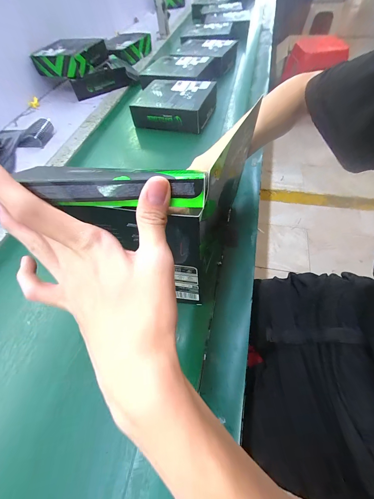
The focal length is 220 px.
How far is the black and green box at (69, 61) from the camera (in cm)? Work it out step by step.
Edge pixels: (30, 56), (108, 56)
Physical span ≈ 23.8 cm
Span in the image = 108 − 30 = 78 px
Depth = focal length × physical span ÷ span in the image = 220 × 23.8 ÷ 78 = 67.1 cm
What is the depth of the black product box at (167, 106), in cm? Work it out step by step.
Edge pixels: (129, 105), (215, 108)
Physical span ≈ 22.4 cm
Span in the image = √((215 − 129)² + (108 − 105)²) = 86 px
Depth = focal length × physical span ÷ span in the image = 220 × 22.4 ÷ 86 = 57.3 cm
